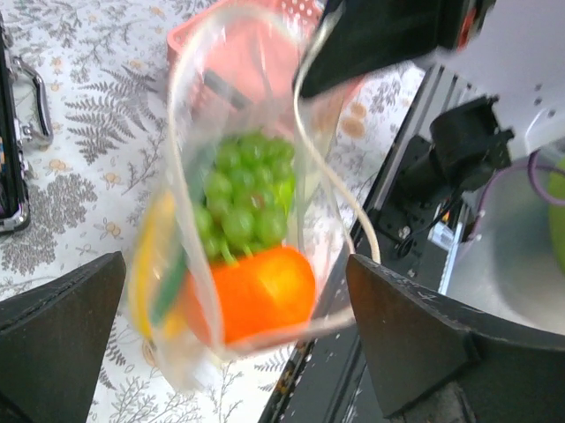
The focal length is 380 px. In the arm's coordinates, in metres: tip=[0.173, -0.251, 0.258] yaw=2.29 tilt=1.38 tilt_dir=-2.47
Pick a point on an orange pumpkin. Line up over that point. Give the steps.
Orange pumpkin: at (264, 286)
Spot straight below the gripper: (167, 355)
Offset right in the image ~ 0.029 m
Offset up in the image ~ 0.007 m
Image right, in the arm's axes = (cos(yaw), sin(yaw)) = (cos(2.29), sin(2.29)) = (-0.659, 0.752)
Image up, in the arm's axes = (-sin(yaw), cos(yaw)) = (-0.752, -0.659)
Move = offset right * image right + offset up * image up = 0.029 * (-0.659, 0.752) + 0.007 * (-0.752, -0.659) = (-0.024, 0.017) m
Goal = tip + move = (0.173, -0.251) + (-0.024, 0.017) = (0.149, -0.234) m
Distance to move = sqrt((-0.024)**2 + 0.017**2) = 0.029 m
Lined up before moving (within 0.02 m)? 0.029 >= 0.02, so no
